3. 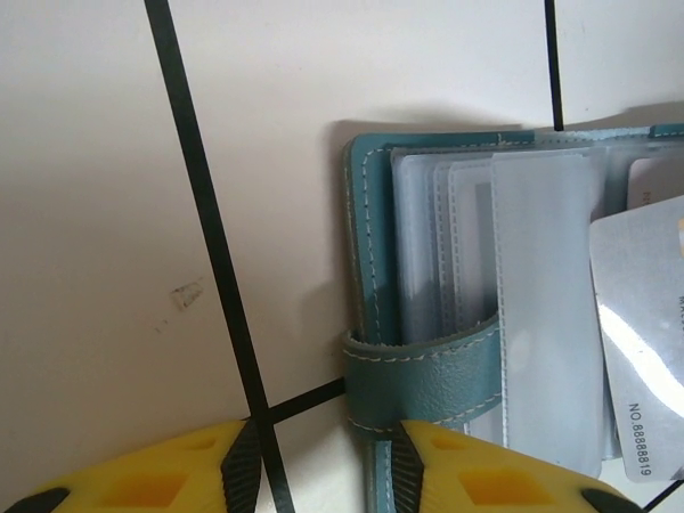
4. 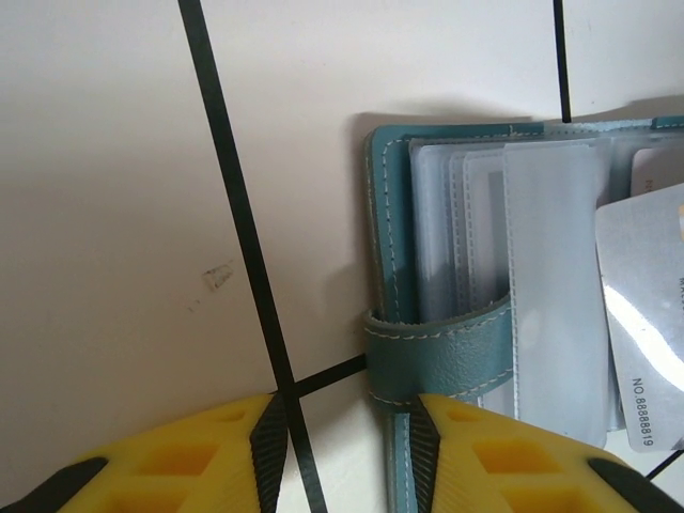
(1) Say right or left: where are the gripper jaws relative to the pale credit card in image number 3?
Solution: left
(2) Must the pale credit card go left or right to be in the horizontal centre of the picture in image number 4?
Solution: left
